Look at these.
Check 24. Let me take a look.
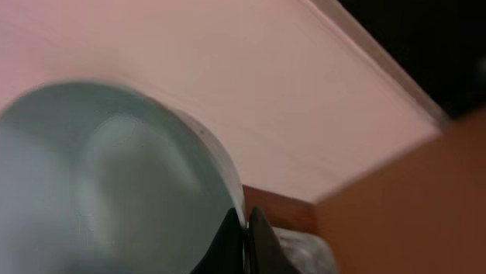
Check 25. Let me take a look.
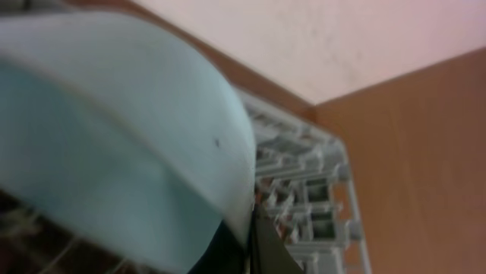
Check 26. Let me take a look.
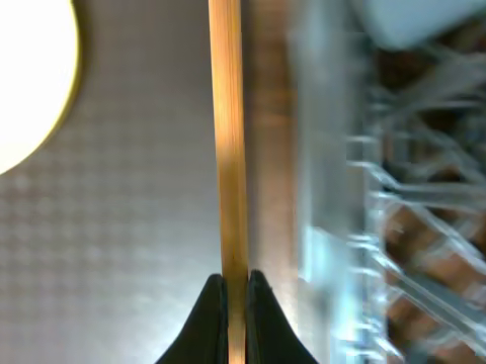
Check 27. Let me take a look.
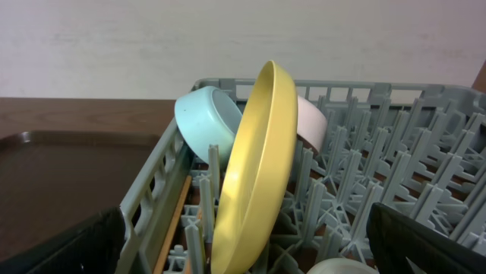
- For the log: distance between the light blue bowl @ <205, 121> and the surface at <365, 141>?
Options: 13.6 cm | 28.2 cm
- 28.2 cm
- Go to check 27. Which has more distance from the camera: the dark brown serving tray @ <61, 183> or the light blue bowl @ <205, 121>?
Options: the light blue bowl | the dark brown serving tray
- the dark brown serving tray
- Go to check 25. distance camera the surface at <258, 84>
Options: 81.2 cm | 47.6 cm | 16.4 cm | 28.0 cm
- 47.6 cm
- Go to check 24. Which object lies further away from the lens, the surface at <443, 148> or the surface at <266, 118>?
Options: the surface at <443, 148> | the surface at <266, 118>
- the surface at <443, 148>
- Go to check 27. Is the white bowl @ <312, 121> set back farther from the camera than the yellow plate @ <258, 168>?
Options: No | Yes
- Yes
